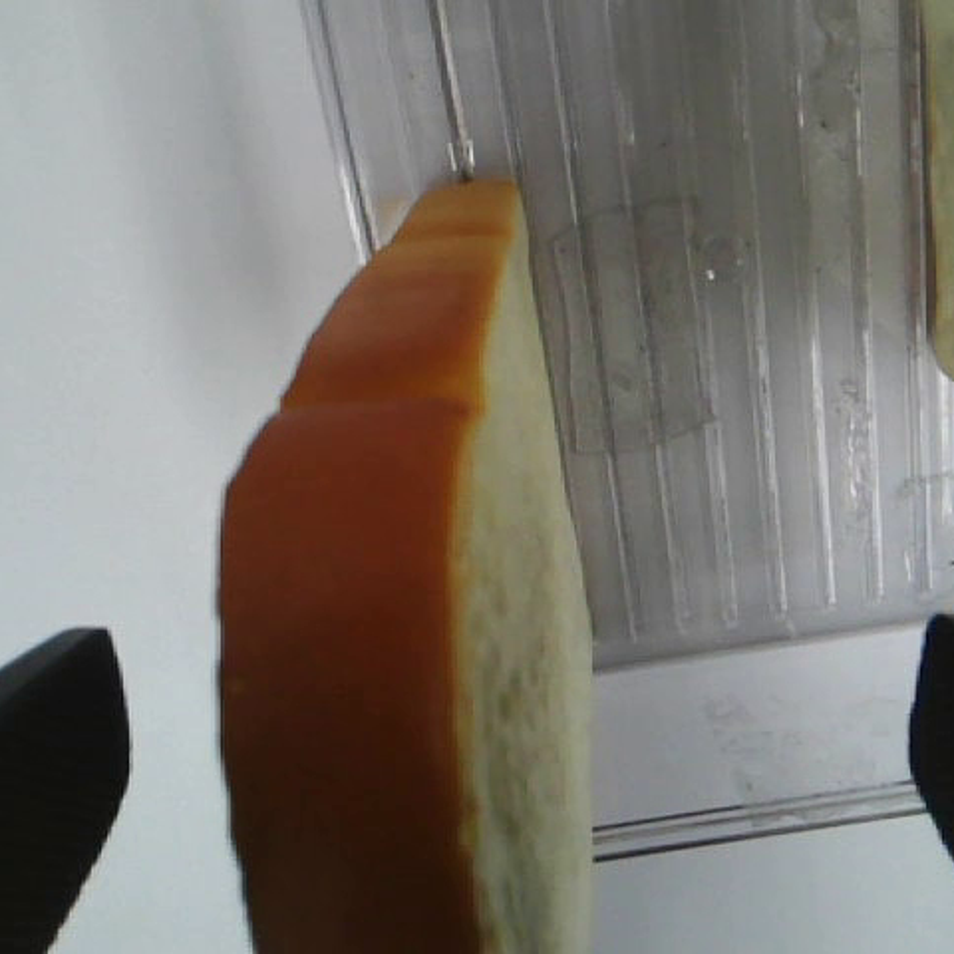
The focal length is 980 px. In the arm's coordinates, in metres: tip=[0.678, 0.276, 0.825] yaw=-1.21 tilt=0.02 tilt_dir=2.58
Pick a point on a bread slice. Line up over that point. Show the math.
Bread slice: at (406, 676)
Where the gripper would land: (517, 691)
Gap right in the picture ~ -0.009 m
Gap up in the picture ~ 0.027 m
Picture right, in the arm's axes = (cos(yaw), sin(yaw)) = (cos(-1.21), sin(-1.21)) = (0.353, -0.936)
Picture up, in the arm's axes = (-sin(yaw), cos(yaw)) = (0.936, 0.353)
Move = gap right * picture right + gap up * picture up = -0.009 * (0.353, -0.936) + 0.027 * (0.936, 0.353) = (0.022, 0.018) m
Target = tip + move = (0.678, 0.276) + (0.022, 0.018) = (0.700, 0.294) m
Distance to move = sqrt(0.022**2 + 0.018**2) = 0.028 m
Lined up before moving (within 0.02 m)? 0.028 >= 0.02, so no
